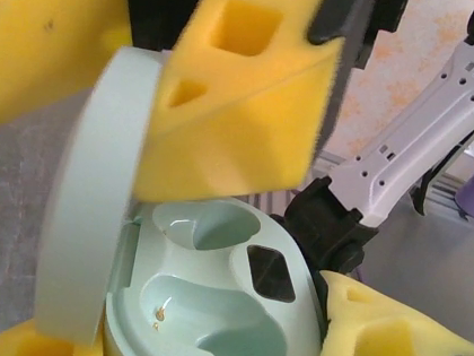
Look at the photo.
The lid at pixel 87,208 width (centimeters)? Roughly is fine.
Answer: ~1 centimeter
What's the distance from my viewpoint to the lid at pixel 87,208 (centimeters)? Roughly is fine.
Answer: ~6 centimeters
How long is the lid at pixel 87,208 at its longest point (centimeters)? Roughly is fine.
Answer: ~5 centimeters
